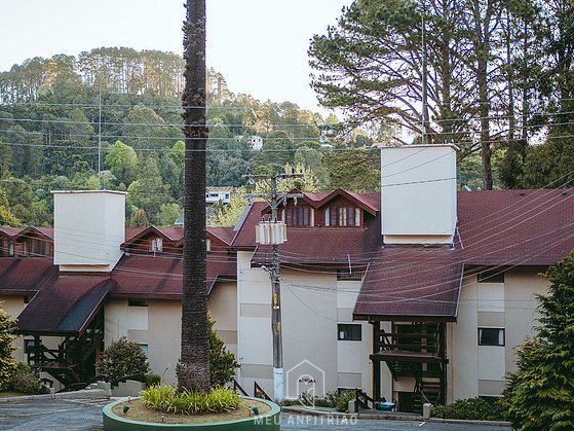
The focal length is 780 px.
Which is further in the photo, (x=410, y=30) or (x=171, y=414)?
(x=410, y=30)

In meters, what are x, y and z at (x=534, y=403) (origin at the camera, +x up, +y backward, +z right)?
(-4.80, -19.89, 6.33)

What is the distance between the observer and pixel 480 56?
1536 inches

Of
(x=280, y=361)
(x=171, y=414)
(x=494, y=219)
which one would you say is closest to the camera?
(x=171, y=414)

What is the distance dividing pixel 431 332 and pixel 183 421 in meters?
15.0

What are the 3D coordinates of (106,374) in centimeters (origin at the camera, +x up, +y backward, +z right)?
(-696, -3446, -790)

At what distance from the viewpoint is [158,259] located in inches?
1501

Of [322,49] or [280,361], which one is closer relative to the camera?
[280,361]

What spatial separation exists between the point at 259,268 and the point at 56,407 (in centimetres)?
1140

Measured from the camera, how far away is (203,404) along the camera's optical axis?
1871 cm

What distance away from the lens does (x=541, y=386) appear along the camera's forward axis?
774 inches

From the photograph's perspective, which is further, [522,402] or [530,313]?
[530,313]

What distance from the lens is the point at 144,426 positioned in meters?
17.5

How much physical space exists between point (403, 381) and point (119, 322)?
1410 centimetres

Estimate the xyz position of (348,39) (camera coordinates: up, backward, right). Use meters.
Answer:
(9.46, -42.03, 3.32)

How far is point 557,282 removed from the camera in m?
21.1

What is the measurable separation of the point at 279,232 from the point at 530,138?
18484 millimetres

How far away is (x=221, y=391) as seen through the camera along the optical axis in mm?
19541

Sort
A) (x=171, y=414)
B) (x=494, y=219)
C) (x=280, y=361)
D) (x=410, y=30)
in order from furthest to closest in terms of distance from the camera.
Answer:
1. (x=410, y=30)
2. (x=494, y=219)
3. (x=280, y=361)
4. (x=171, y=414)

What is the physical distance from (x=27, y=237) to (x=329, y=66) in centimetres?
1839

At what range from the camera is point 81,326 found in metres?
34.6

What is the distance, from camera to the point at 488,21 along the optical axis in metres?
40.8

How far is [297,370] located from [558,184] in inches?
607
